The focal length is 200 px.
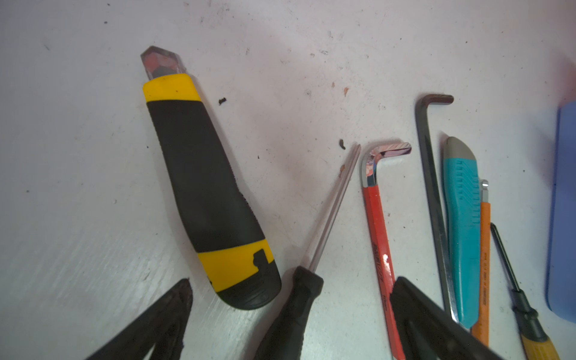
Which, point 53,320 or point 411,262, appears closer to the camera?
point 53,320

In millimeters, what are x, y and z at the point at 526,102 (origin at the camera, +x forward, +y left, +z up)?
(248, -293, 86)

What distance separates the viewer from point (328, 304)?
14.9 cm

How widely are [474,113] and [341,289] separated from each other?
225 millimetres

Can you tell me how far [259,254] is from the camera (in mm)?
122

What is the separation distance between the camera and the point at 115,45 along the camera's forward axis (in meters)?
0.12

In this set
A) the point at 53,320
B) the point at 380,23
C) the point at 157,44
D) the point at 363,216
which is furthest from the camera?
the point at 380,23

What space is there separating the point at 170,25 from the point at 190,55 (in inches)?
0.85

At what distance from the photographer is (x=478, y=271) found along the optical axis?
7.16 inches

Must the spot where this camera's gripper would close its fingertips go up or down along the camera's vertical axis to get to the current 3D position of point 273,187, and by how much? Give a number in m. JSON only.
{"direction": "up", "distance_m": 0.044}

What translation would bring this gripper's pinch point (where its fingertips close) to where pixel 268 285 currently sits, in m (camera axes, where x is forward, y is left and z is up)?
(0.028, 0.012, -0.011)

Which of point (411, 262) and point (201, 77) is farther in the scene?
point (411, 262)

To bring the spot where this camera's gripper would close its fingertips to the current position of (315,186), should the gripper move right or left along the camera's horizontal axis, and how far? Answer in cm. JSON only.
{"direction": "right", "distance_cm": 2.0}

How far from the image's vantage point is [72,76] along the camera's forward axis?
0.12 metres

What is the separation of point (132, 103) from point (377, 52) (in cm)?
20.0

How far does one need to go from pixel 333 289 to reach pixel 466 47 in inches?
10.95

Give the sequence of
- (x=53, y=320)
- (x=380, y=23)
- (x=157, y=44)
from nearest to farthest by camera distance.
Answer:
(x=53, y=320) → (x=157, y=44) → (x=380, y=23)

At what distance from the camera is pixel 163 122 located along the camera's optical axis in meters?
0.12

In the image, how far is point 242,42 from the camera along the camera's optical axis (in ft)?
0.49

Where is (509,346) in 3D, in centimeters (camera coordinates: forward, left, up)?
(20.0, -21.9, -15.9)

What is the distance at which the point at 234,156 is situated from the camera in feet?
0.46

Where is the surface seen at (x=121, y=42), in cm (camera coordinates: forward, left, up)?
(12.6, 10.6, 7.9)

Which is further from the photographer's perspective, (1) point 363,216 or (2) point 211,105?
(1) point 363,216

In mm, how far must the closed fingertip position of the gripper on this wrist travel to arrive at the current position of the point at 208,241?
52

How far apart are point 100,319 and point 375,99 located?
0.24 meters

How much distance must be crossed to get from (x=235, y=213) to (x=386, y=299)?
0.14 m

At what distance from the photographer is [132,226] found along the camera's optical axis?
119 millimetres
